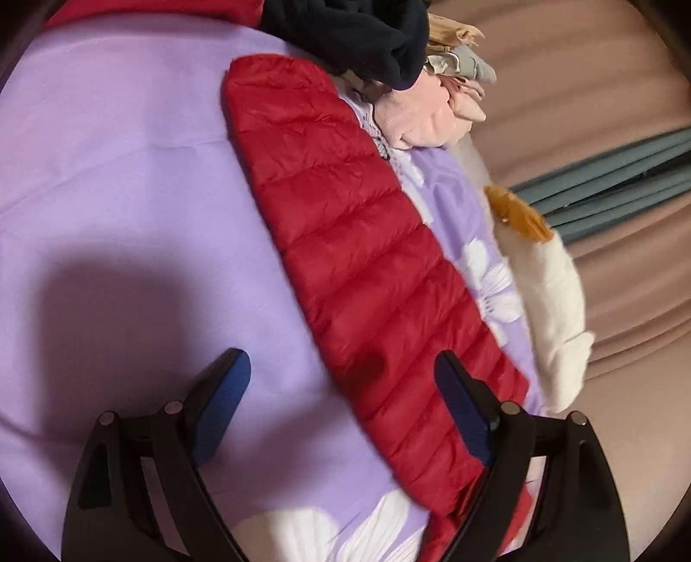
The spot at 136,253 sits 0.079 metres from the camera.
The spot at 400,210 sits 0.198 metres from the camera.
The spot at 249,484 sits 0.083 metres from the camera.
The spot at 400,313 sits 0.166 metres from the camera.
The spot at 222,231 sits 0.114 metres from the camera.
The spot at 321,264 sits 0.140 metres from the camera.
